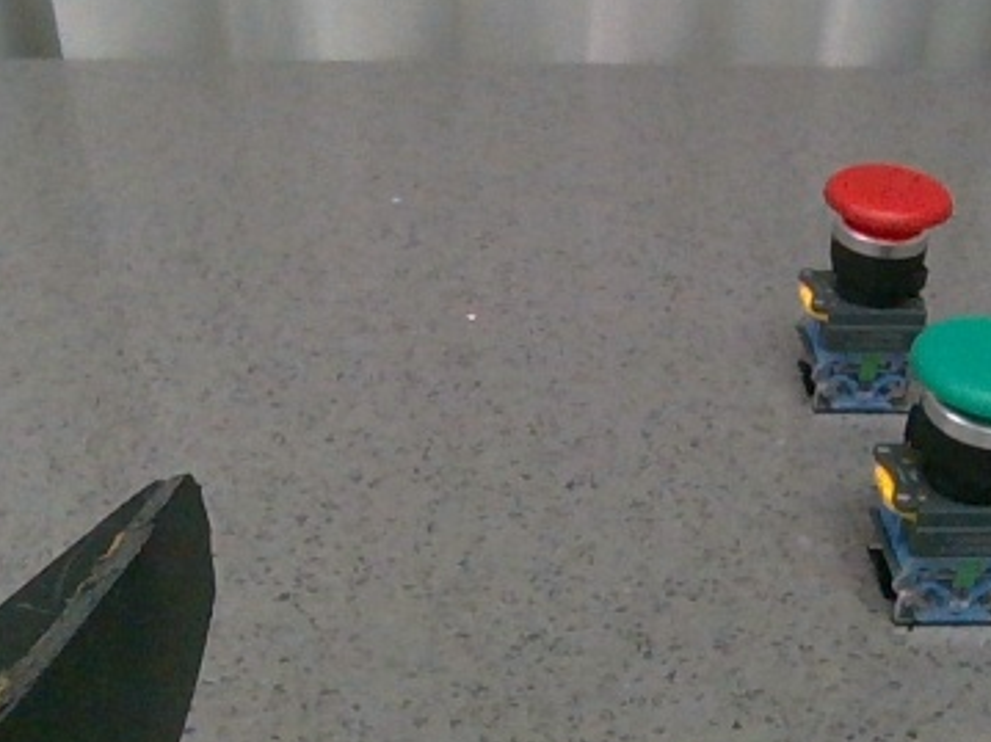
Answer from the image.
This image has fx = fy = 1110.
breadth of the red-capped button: 4 cm
